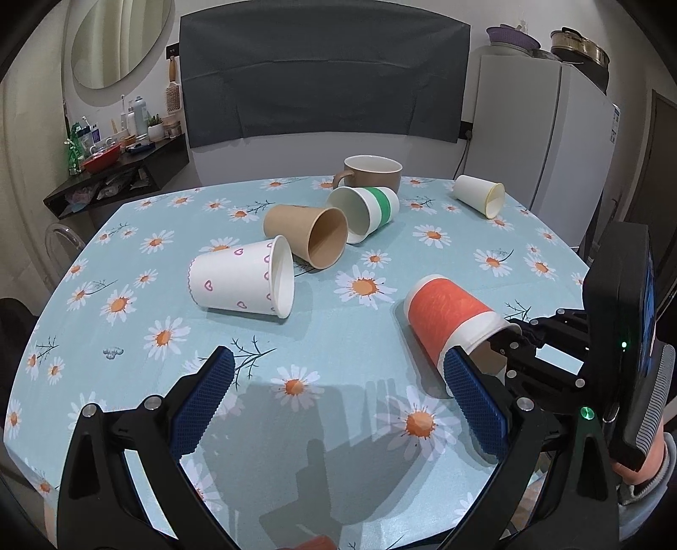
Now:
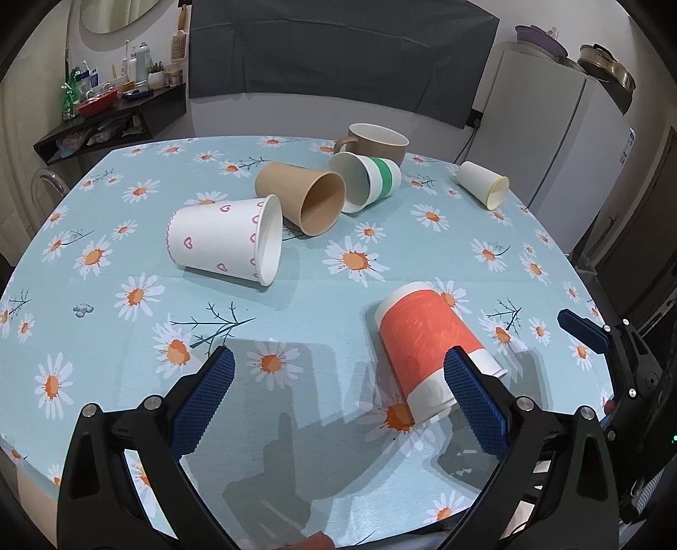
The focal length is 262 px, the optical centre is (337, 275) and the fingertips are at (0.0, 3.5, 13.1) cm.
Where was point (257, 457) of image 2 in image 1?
[290, 483]
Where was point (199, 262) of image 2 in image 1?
[220, 302]
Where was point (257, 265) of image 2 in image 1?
[274, 300]
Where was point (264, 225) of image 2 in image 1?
[275, 264]
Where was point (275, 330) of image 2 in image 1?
[296, 357]
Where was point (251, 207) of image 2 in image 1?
[262, 248]
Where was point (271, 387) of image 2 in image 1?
[296, 409]
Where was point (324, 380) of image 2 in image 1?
[345, 398]
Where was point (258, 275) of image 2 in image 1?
[275, 309]
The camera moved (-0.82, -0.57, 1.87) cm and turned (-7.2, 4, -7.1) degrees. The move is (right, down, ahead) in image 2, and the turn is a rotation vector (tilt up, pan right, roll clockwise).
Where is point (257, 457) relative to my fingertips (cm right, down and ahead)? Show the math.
Same point in image 1: (290, 483)
Lens distortion: too large to triangulate
Depth by eye ≈ 13.2 cm
Right of the camera ≈ -5.2 cm
Down from the camera ≈ 11.7 cm
From the fingertips = (right, down, depth) - fingertips = (-5.2, 11.7, 13.2) - (0.0, 3.5, 13.1) = (-5.2, 8.2, 0.1) cm
Between the fingers? no
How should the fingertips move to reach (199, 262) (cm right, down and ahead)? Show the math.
Same point in image 1: (220, 302)
Lens distortion: too large to triangulate
Depth by eye ≈ 19.2 cm
Right of the camera ≈ -11.3 cm
Down from the camera ≈ -1.1 cm
From the fingertips = (right, down, depth) - fingertips = (-11.3, -1.1, 19.2) - (0.0, 3.5, 13.1) = (-11.3, -4.6, 6.1) cm
Between the fingers? no
